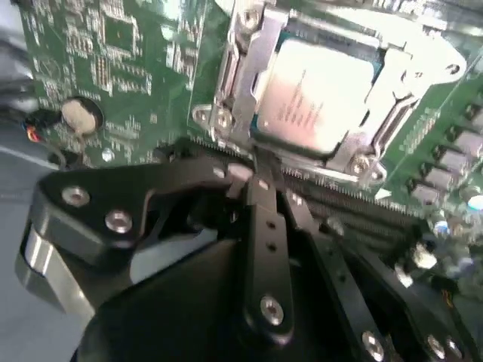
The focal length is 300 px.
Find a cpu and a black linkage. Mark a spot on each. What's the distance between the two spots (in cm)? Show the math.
Cpu: pixel (317, 93), depth: about 12.7 cm
Black linkage: pixel (264, 241), depth: about 8.6 cm
Gap across the image: about 6.0 cm
Depth gap = 12.7 - 8.6 = 4.1 cm
Total distance = sqrt(gap across the image^2 + depth gap^2) = sqrt(6.0^2 + 4.1^2) = 7.3 cm
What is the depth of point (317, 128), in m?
0.136
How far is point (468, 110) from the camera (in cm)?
12.4
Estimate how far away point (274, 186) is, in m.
0.130
